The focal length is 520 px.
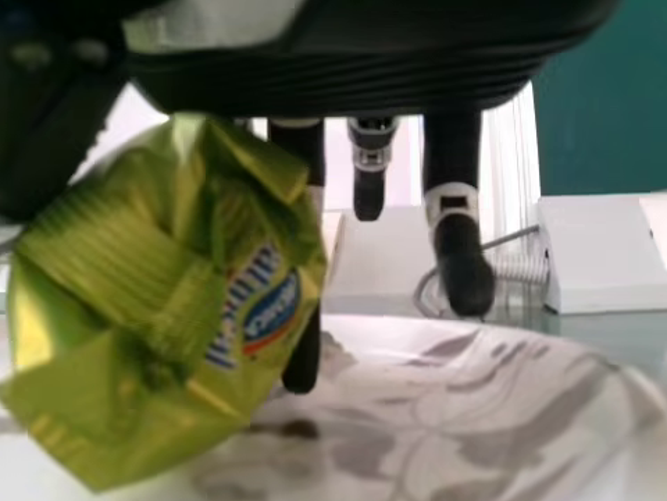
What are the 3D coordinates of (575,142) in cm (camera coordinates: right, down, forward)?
(24.5, -10.9, 49.3)

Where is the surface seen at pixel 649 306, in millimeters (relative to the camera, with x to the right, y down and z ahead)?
(251, 44, 372)

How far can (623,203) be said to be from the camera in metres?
0.444

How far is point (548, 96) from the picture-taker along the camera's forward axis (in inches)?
19.69

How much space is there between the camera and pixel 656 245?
1.308ft

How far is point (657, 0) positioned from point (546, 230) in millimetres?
301

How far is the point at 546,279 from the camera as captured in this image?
0.419 meters

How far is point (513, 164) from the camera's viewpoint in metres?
0.490

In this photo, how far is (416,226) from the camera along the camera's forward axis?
483mm

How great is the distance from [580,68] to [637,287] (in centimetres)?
24.6

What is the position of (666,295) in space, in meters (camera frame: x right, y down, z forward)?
(0.266, 0.036, 0.371)

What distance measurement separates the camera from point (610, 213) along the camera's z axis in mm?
440

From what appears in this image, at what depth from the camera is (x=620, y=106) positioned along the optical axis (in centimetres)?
48.1

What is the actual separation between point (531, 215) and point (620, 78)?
0.597 ft

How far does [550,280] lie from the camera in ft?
1.360

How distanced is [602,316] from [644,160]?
8.03 inches
